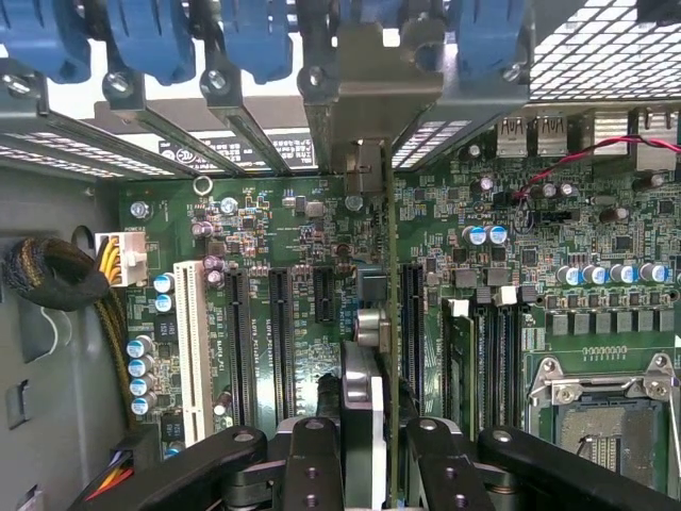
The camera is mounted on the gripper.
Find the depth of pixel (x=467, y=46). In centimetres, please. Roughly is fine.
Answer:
8 centimeters.
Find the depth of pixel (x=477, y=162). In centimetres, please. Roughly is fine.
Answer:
19 centimeters.
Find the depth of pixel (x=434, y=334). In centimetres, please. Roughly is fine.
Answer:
20 centimeters.
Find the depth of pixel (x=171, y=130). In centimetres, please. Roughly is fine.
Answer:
11 centimeters.
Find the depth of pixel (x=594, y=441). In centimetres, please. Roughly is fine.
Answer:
20 centimeters.
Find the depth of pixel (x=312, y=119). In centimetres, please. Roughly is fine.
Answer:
10 centimeters.
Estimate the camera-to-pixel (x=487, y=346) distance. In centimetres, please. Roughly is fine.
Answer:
20 centimeters.
